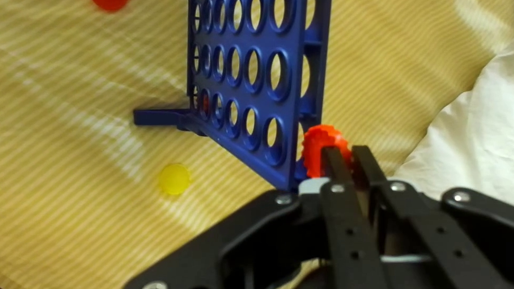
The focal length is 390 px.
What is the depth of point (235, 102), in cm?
25.2
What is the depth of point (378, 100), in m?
0.495
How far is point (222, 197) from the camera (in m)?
0.427
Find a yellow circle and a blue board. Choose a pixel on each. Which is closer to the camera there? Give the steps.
Yellow circle: at (174, 175), depth ≈ 39.9 cm
Blue board: at (238, 44), depth ≈ 24.3 cm
Comparison: 24.3 < 39.9
Closer: blue board
